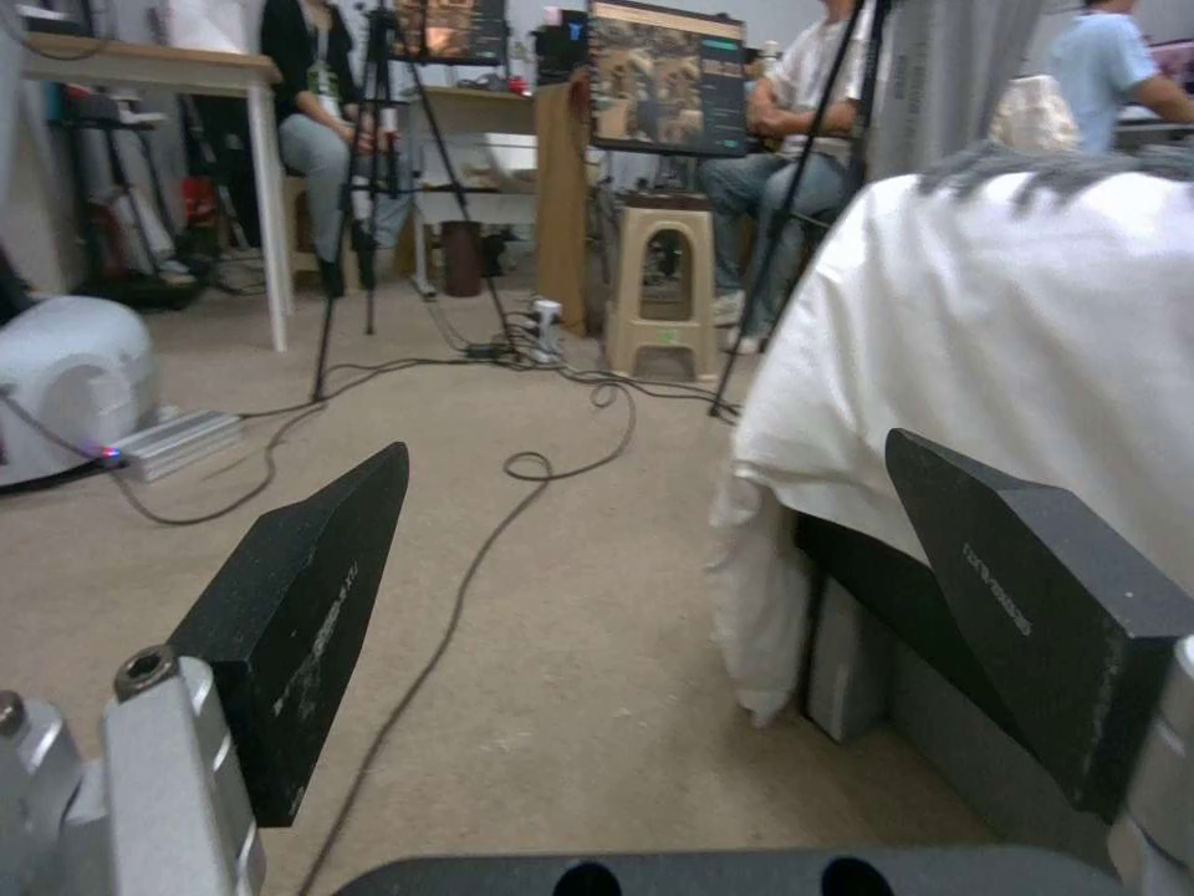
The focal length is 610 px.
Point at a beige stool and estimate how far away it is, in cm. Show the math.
Position in the image: (653, 213)
Edges: (617, 286), (713, 286)
Apparent span = 713 - 617 = 96 px
Physical span ~ 31.0 cm
Depth = focal length * physical span / apparent span = 610 * 31.0 / 96 = 197.0 cm
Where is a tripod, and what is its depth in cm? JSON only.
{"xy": [379, 70], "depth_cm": 170.9}
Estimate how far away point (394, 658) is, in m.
0.87
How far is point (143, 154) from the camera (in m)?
2.44
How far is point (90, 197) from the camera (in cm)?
217.2
